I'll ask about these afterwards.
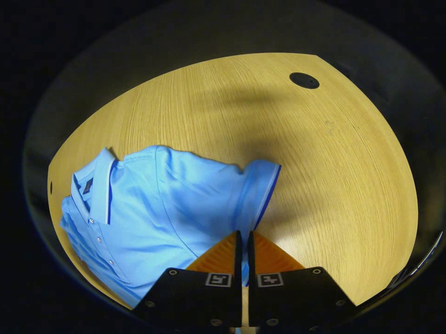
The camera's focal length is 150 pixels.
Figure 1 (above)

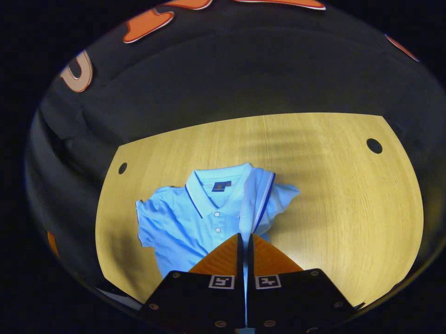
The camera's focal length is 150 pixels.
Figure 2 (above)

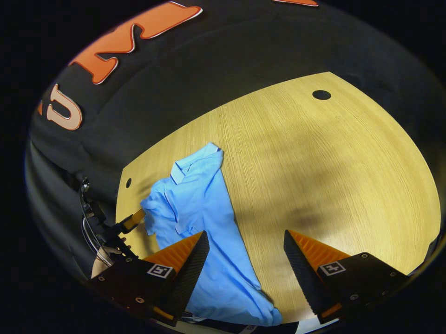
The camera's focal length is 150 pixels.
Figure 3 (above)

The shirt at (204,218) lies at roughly 29.7 centimetres from the camera.
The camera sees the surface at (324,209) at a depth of 19.1 centimetres.
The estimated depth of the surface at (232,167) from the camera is 33.4 centimetres.
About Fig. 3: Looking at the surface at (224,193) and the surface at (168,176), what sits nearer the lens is the surface at (224,193).
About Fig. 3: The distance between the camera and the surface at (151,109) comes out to 41.5 centimetres.
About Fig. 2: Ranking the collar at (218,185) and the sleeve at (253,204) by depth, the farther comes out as the collar.
